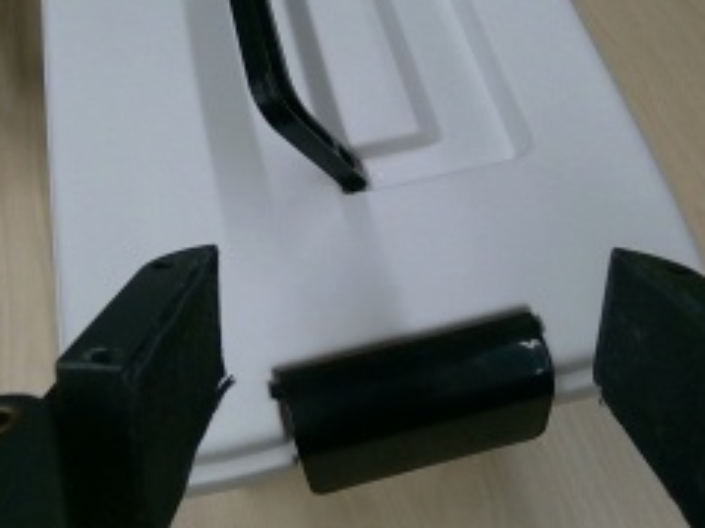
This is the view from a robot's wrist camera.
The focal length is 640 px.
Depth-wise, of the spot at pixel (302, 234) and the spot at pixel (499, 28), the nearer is the spot at pixel (302, 234).
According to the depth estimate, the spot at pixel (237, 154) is 187 mm from the camera.
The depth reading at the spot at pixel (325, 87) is 201 mm.
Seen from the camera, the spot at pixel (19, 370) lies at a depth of 312 mm.
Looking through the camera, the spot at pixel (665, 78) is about 379 mm away.
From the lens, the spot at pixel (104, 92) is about 196 mm away.
